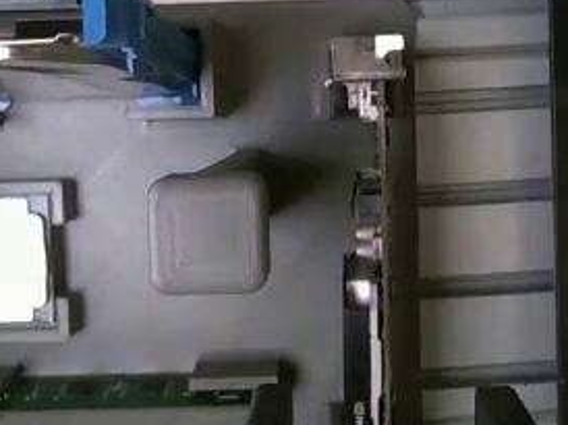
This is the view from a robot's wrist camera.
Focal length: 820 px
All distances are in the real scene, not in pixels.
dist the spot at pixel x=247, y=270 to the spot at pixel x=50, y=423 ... 17.9 cm.
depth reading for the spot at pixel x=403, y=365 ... 34.4 cm.
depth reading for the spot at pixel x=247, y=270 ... 20.2 cm.
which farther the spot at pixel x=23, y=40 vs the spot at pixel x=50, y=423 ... The spot at pixel x=50, y=423.
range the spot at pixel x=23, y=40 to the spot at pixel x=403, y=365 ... 21.8 cm.
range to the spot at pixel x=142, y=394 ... 33.4 cm.
